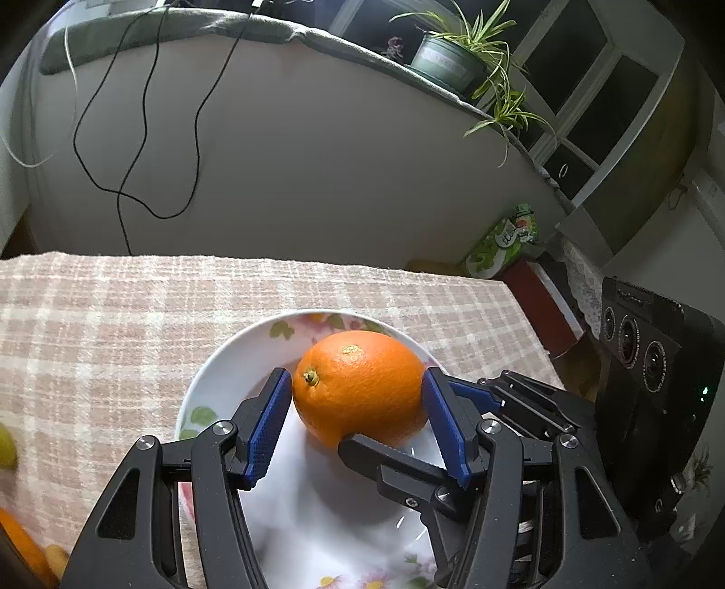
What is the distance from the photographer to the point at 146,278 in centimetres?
15.8

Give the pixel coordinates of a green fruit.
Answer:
[6, 446]

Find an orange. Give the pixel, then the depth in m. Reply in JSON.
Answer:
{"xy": [363, 385], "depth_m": 0.109}

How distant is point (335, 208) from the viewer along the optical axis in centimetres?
54.7

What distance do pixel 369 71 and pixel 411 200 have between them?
0.319 m

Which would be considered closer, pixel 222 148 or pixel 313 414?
pixel 313 414

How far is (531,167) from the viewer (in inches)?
23.71

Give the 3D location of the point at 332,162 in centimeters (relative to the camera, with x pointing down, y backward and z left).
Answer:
(-24.8, -45.6, 4.5)

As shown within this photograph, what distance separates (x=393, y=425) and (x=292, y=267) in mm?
162

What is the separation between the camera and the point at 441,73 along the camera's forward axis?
0.393m

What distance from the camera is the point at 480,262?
837 millimetres

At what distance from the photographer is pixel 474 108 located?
0.424 m

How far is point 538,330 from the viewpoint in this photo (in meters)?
0.724

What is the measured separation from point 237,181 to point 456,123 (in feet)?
1.405

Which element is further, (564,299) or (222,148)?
(564,299)

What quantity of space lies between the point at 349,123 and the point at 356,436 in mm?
459

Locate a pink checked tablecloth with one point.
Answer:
(113, 326)

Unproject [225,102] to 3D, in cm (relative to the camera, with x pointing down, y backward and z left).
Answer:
(-28.5, -29.2, 18.9)

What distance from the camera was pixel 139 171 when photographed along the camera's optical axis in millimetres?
301

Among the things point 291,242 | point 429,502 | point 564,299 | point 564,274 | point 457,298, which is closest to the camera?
point 429,502
